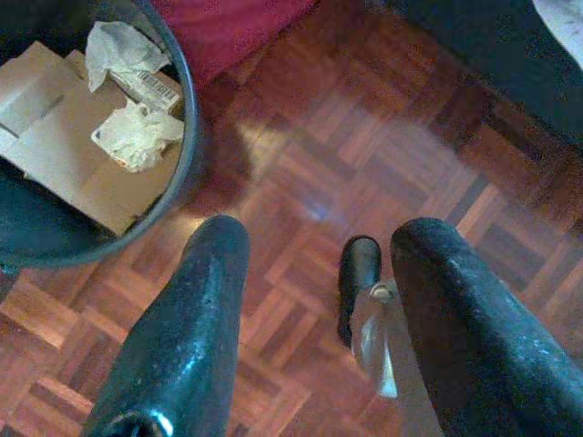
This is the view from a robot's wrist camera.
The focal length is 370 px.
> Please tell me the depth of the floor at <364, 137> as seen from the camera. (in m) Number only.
0.644
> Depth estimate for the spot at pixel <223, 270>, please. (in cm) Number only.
7.3
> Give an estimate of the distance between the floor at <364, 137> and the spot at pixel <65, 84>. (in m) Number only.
0.450
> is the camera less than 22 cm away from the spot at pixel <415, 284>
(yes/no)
Yes.
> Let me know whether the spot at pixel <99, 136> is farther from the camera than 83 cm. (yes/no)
No.
